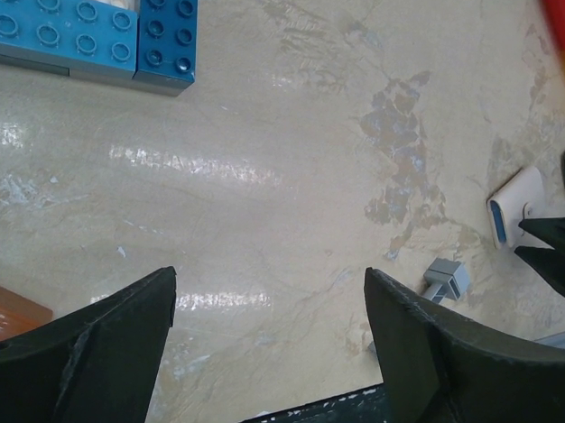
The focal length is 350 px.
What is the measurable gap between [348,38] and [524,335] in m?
0.524

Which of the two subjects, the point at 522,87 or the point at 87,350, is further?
the point at 522,87

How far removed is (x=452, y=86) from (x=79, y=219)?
0.392 metres

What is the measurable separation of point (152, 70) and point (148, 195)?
0.082m

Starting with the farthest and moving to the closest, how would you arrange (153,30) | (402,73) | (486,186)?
(486,186)
(402,73)
(153,30)

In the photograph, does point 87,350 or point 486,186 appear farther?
point 486,186

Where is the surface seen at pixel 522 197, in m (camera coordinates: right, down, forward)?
(0.320, -0.019, 0.460)

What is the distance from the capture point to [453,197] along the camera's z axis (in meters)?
0.411

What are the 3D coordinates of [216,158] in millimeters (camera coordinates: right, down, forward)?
(-49, -39, 260)

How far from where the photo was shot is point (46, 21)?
0.560 ft

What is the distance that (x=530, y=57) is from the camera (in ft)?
1.561

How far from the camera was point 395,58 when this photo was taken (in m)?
0.345

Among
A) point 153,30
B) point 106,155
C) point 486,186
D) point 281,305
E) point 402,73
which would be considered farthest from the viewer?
point 486,186

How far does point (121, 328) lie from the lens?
0.096 meters

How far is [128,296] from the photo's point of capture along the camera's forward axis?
104mm

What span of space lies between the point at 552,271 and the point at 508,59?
279 mm

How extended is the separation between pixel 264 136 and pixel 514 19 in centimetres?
40.5

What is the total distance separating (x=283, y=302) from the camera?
0.985 ft

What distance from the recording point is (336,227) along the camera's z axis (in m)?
0.323

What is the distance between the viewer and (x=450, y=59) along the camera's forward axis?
389 mm

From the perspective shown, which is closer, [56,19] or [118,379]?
[118,379]

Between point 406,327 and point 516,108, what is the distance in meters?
0.499

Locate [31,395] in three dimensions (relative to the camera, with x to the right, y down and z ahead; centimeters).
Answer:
(-4.5, 3.3, 6.2)
